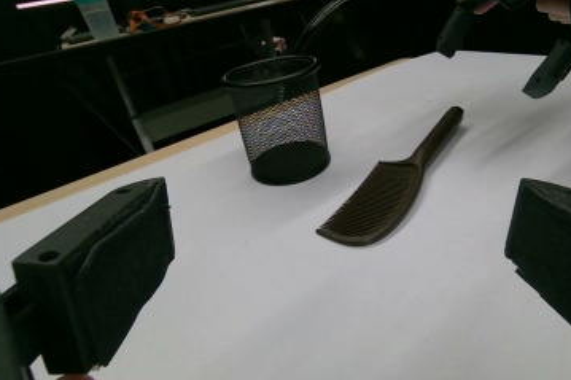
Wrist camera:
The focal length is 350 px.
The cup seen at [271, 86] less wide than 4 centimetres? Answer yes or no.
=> No.
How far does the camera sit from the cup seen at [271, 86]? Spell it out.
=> Twenty-eight centimetres.
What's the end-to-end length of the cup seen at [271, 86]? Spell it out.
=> Twelve centimetres.
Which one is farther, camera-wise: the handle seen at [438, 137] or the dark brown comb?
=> The handle.
